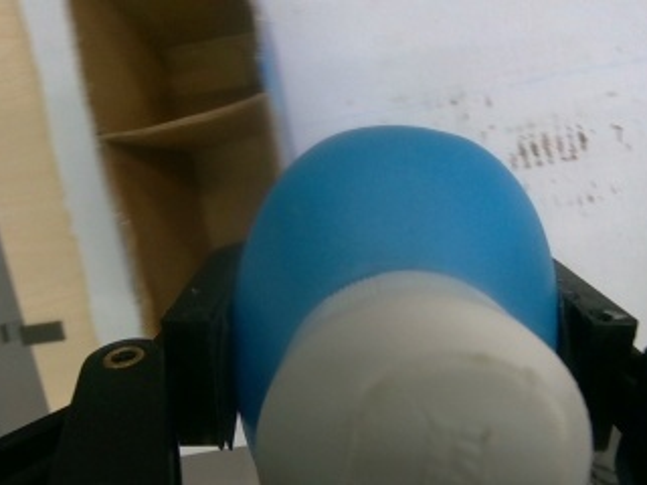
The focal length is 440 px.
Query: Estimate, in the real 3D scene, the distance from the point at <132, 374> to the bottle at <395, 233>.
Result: Roughly 46 mm
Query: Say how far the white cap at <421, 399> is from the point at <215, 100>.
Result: Roughly 394 mm
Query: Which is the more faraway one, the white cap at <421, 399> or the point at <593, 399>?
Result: The point at <593, 399>
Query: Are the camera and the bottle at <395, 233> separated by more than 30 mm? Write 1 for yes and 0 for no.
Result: 1
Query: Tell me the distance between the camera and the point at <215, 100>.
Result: Roughly 399 mm
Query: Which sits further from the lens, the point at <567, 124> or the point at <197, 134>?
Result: The point at <567, 124>
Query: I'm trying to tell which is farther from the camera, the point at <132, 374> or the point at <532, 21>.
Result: The point at <532, 21>
